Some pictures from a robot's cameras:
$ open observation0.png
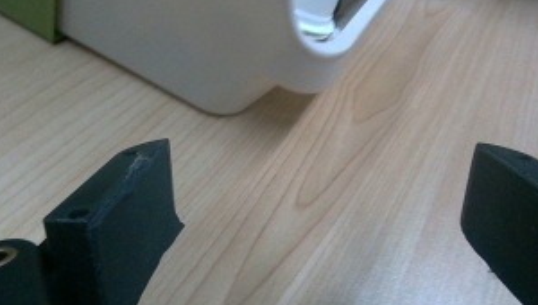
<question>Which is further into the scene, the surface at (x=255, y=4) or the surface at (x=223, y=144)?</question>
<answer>The surface at (x=223, y=144).</answer>
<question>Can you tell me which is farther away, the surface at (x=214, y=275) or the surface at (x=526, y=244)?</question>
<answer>The surface at (x=214, y=275).</answer>
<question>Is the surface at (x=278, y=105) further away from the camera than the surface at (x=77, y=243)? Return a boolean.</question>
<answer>True</answer>
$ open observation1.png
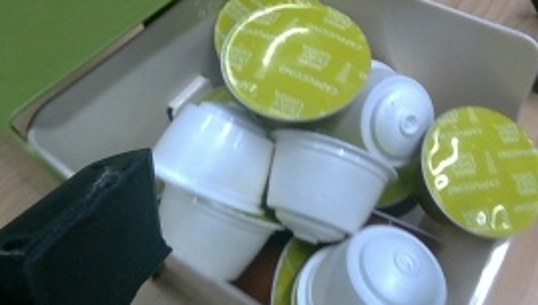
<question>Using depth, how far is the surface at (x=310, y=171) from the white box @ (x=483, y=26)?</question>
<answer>8.6 cm.</answer>
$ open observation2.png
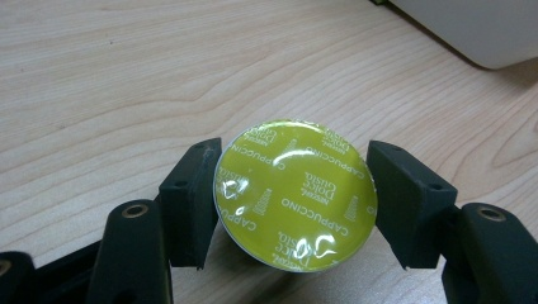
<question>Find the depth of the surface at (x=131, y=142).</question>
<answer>13.5 cm.</answer>
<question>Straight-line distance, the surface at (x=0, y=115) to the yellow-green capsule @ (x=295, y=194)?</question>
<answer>15.5 cm.</answer>
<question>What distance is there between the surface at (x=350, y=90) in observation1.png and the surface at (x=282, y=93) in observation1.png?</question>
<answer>2.3 cm.</answer>
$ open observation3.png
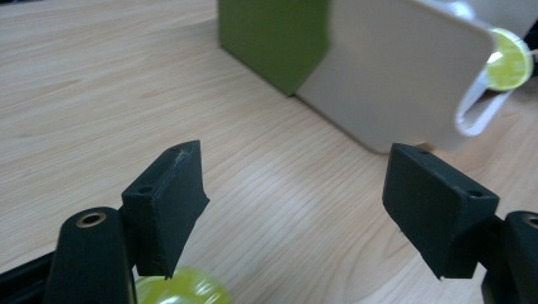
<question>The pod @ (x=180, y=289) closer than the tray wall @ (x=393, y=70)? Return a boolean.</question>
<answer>True</answer>
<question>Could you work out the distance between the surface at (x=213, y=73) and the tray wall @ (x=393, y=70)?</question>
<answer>17.2 cm.</answer>
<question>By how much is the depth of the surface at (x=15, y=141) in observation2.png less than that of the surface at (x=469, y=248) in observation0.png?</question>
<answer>2.3 cm.</answer>
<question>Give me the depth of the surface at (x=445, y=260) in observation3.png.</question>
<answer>7.2 cm.</answer>
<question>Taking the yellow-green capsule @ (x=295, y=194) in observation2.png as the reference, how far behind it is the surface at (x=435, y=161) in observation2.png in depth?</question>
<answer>6.8 cm.</answer>
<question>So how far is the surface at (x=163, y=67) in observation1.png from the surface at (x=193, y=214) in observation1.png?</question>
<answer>6.7 cm.</answer>
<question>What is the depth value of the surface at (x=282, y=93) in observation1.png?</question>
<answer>15.0 cm.</answer>
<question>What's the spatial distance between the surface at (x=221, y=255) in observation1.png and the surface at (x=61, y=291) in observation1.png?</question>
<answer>9.5 cm.</answer>
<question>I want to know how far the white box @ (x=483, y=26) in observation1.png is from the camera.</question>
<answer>15.8 cm.</answer>
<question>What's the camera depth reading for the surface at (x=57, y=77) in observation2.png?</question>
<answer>15.3 cm.</answer>
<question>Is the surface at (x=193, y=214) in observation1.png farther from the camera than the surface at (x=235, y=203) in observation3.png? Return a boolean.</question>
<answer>False</answer>
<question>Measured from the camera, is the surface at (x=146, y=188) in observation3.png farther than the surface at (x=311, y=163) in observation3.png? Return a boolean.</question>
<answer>False</answer>
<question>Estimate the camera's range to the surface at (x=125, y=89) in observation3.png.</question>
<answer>24.8 cm.</answer>
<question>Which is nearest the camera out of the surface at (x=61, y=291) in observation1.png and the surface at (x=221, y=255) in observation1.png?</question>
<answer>The surface at (x=61, y=291) in observation1.png.</answer>
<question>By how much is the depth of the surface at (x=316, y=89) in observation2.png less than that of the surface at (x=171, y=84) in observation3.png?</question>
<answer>9.2 cm.</answer>
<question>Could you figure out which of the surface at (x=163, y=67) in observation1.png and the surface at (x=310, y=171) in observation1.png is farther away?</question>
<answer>The surface at (x=163, y=67) in observation1.png.</answer>
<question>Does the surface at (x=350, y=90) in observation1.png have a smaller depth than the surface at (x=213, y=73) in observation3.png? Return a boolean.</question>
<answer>True</answer>
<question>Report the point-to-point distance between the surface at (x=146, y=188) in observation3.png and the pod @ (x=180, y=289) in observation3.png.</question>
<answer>8.5 cm.</answer>
